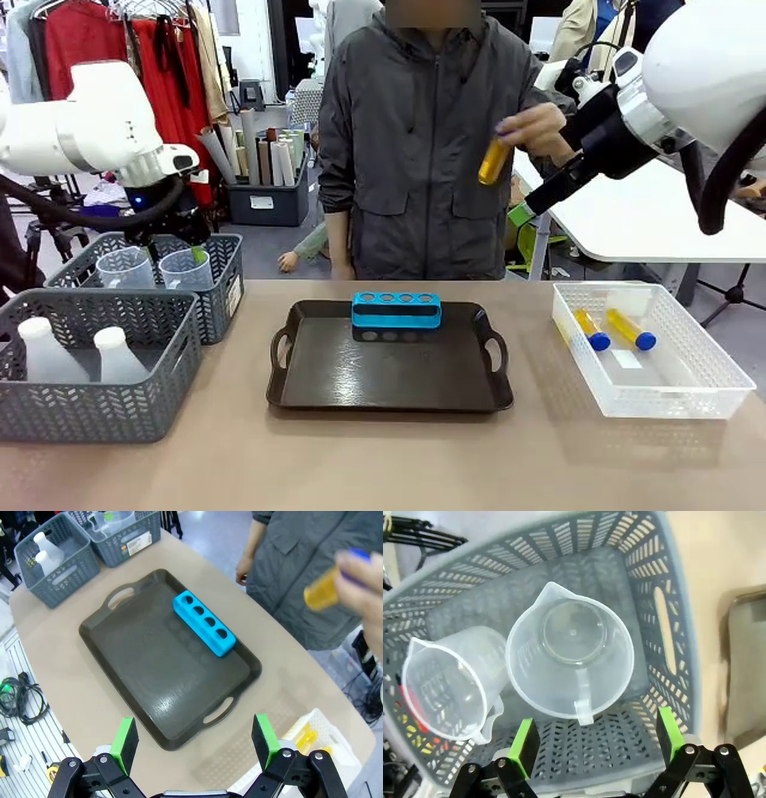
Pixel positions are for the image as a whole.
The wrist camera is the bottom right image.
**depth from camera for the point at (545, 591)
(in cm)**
approximately 14.2 centimeters

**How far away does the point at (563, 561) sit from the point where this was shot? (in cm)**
approximately 23.9 centimeters

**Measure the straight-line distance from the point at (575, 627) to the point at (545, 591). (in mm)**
approximately 122 millimeters

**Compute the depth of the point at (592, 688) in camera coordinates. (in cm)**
approximately 20.5 centimeters

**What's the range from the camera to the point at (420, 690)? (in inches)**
approximately 7.2 inches

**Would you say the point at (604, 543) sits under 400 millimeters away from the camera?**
yes

